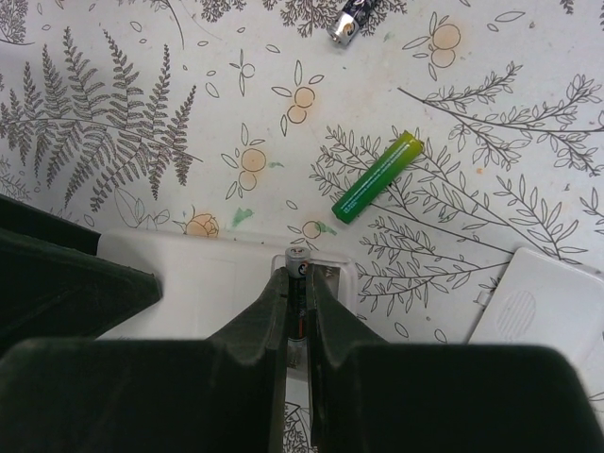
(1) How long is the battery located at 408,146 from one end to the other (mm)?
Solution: about 42 mm
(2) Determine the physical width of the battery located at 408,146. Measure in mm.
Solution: about 10 mm
